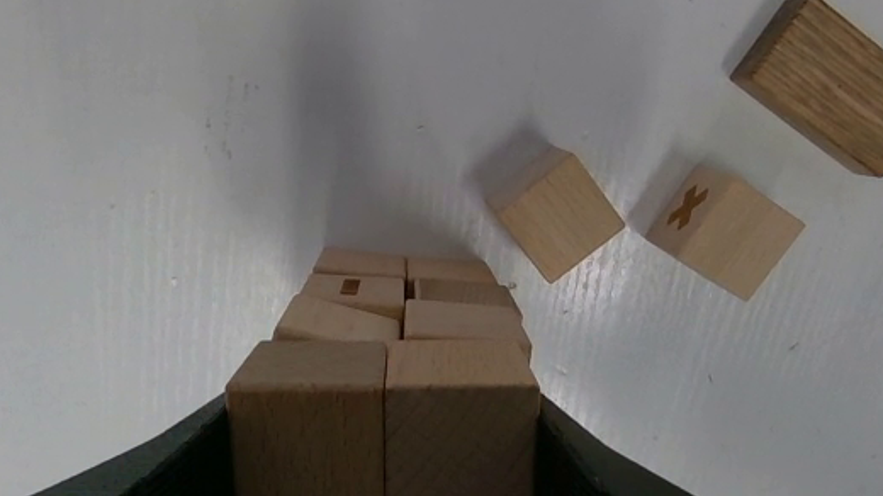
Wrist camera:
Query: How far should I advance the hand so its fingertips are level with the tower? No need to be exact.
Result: Close to 4 centimeters.
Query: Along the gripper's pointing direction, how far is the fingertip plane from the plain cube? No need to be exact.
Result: 8 centimeters from the fingertips.
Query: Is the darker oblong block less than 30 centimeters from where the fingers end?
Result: Yes.
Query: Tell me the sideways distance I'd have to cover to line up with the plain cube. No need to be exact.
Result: 5 centimeters right to line up with the plain cube.
